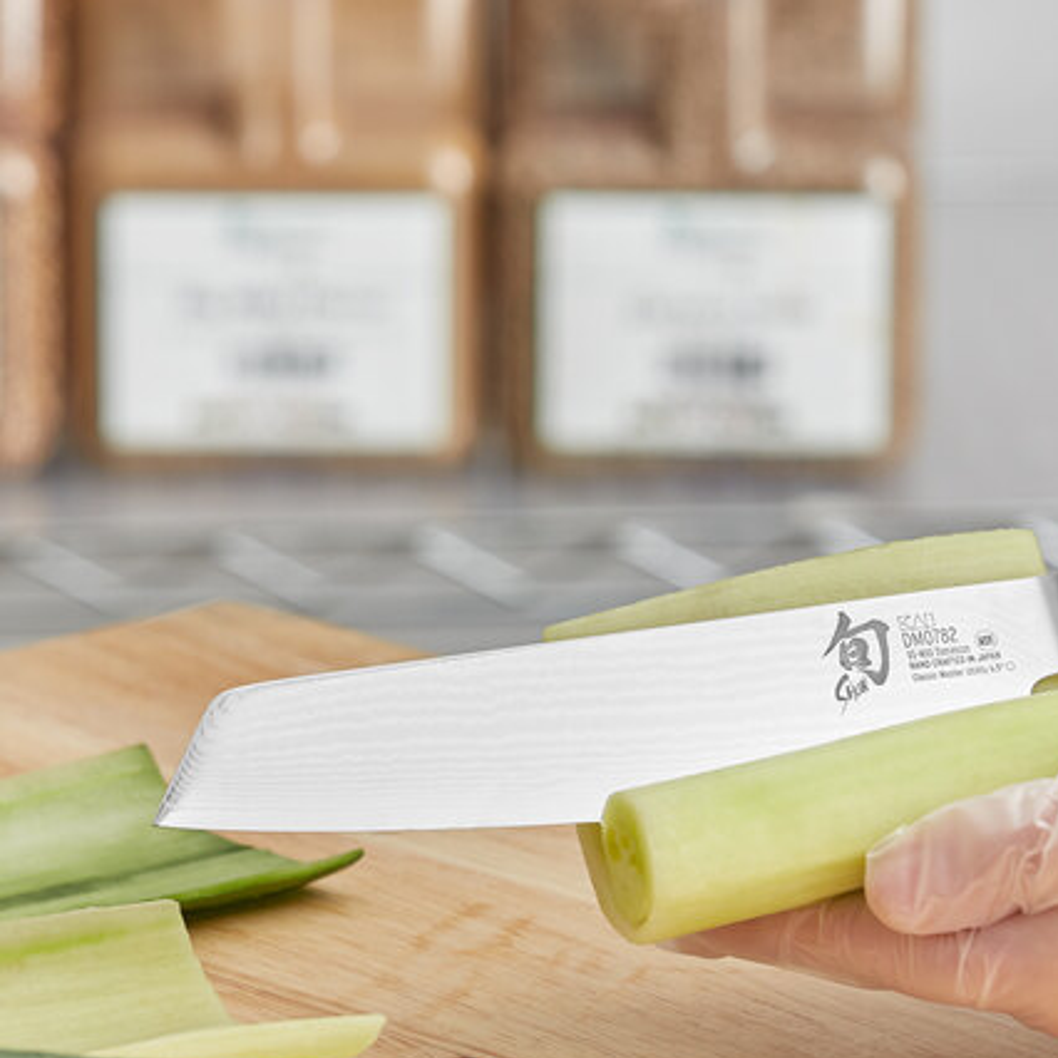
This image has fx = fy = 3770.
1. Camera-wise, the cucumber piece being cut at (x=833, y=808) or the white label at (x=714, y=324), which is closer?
The cucumber piece being cut is nearer the lens.
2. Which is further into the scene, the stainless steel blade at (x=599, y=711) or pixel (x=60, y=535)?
Pixel (x=60, y=535) is further away.
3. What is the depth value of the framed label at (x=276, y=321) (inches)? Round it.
41 in.
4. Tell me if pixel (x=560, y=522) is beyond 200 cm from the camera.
no
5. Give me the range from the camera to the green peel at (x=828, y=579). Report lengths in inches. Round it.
I'd estimate 28 in.
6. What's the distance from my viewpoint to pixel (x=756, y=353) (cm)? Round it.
Approximately 106 cm.
